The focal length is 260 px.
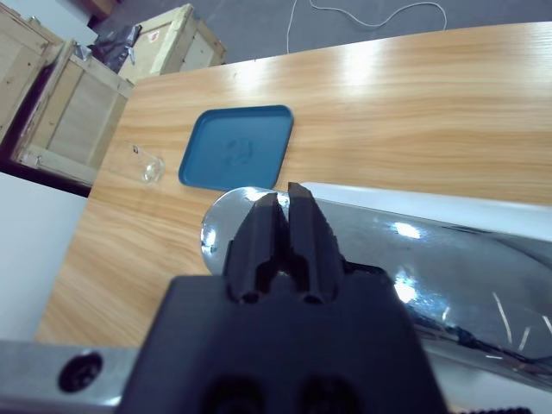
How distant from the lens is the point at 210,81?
540 mm

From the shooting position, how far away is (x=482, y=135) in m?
0.292

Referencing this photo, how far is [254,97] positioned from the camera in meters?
0.469

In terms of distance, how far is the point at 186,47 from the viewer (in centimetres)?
138.7

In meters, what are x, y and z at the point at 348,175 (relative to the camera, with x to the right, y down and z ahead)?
(0.091, -0.059, 0.353)

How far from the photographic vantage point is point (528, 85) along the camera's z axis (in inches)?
11.09

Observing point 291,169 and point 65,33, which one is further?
point 65,33

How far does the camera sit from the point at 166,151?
21.70 inches

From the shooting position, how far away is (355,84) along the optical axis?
1.255 ft

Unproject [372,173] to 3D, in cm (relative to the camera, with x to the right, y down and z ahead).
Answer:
(11.8, -5.9, 33.9)

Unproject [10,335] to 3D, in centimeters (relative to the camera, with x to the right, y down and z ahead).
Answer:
(-68.4, 29.4, 61.2)

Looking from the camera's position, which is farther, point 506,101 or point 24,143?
point 24,143

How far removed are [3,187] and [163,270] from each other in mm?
472

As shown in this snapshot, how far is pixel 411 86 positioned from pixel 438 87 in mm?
33

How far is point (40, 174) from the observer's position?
2.844ft

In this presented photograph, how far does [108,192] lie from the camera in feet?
2.010

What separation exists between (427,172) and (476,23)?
125.9 centimetres

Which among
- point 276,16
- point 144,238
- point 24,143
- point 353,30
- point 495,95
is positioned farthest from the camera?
point 276,16

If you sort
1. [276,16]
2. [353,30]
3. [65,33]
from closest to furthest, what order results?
[353,30], [276,16], [65,33]

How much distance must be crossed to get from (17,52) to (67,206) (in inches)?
21.35

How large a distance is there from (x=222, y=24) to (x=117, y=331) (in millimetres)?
2145

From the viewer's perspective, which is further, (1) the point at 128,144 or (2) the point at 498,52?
(1) the point at 128,144

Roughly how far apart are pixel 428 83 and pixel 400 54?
0.217 feet
